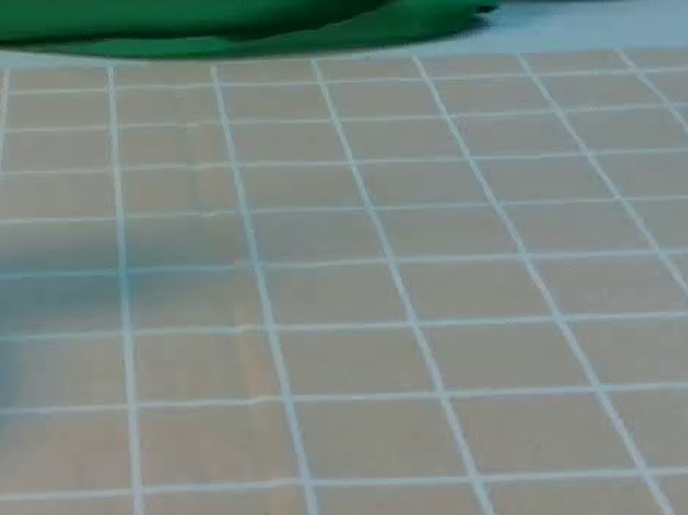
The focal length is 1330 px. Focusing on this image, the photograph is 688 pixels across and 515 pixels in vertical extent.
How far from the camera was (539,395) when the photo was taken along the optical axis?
42.4 cm

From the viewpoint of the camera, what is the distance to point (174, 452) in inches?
15.17

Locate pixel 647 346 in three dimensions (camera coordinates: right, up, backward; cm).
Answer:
(9.8, -2.9, -45.2)

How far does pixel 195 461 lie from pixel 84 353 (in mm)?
64

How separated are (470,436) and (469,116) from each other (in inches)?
8.88

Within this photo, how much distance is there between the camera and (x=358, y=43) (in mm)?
657

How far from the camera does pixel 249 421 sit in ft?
1.31

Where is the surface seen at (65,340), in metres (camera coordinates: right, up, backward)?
(-0.091, -0.027, -0.429)

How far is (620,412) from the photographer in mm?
420

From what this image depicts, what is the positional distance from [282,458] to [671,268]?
0.594 ft

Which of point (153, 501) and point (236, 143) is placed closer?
point (153, 501)

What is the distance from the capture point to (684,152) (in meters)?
0.58

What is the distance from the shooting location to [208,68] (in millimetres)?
626

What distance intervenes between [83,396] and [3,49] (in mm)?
283

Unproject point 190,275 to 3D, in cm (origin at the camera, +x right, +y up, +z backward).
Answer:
(-5.4, -0.6, -46.8)

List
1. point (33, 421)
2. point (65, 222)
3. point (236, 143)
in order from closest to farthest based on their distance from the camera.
point (33, 421) → point (65, 222) → point (236, 143)

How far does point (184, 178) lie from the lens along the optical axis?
53.0 cm

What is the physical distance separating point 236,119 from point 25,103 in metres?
0.09

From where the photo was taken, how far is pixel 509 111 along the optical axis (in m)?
0.60

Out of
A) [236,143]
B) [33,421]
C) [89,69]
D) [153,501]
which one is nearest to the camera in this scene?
[153,501]

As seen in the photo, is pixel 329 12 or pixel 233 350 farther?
pixel 329 12

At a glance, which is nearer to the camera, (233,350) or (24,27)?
(233,350)
